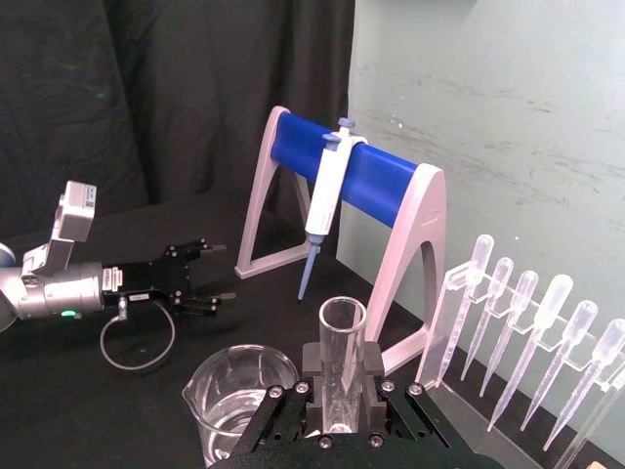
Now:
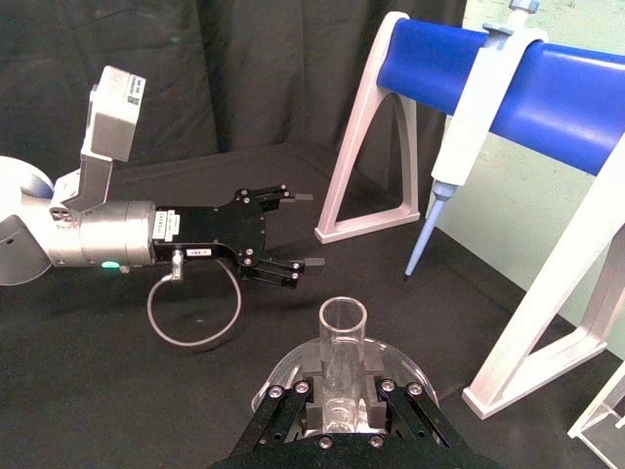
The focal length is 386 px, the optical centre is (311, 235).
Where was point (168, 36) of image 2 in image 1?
[98, 113]
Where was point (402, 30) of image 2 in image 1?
[284, 121]
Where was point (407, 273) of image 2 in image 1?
[299, 298]
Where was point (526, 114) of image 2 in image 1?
[359, 189]
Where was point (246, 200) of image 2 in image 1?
[174, 254]
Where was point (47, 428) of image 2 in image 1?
[22, 447]
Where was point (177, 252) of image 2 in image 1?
[122, 299]
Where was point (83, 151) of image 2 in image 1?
[53, 237]
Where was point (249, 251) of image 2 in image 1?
[178, 293]
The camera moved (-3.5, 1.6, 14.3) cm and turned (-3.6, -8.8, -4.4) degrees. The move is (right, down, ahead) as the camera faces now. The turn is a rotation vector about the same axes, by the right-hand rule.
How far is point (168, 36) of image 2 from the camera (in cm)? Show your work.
Match in image 1: (98, 113)
Lens distortion: small
Without the rotation = (98, 113) rotated by (3.6, 8.8, 4.4) degrees = (176, 82)
Shift in y = 82 - 36 = 46 px
Pixels from centre = 82 - 235 = -153 px
Depth = (focal length * move down - pixels from centre * move ahead) / shift = (386 * 1.6 - (-153) * 14.3) / 46 = (617.6 - (-2187.9)) / 46 = 2805.5 / 46 = 61.0 cm
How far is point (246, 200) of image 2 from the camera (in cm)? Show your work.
Match in image 1: (174, 254)
Lens distortion: small
Without the rotation = (174, 254) rotated by (3.6, 8.8, 4.4) degrees = (238, 222)
Shift in y = 222 - 200 = 22 px
Pixels from centre = 222 - 235 = -13 px
Depth = (focal length * move down - pixels from centre * move ahead) / shift = (386 * 1.6 - (-13) * 14.3) / 22 = (617.6 - (-185.9)) / 22 = 803.5 / 22 = 36.5 cm
